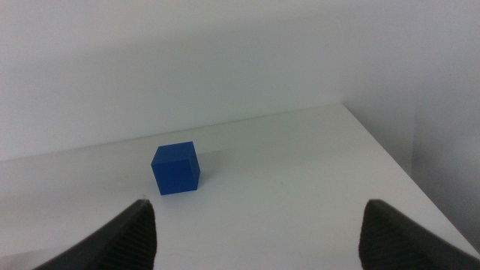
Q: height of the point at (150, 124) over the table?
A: 0.017 m
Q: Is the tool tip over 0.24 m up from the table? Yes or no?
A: no
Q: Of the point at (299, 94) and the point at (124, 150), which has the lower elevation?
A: the point at (124, 150)
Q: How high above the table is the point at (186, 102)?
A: 0.052 m
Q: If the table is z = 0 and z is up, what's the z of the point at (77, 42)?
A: 0.190 m
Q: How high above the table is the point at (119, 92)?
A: 0.090 m
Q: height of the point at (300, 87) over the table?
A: 0.048 m
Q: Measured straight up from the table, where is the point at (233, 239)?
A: 0.000 m
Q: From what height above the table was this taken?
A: 0.265 m
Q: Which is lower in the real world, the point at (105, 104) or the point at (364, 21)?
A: the point at (105, 104)
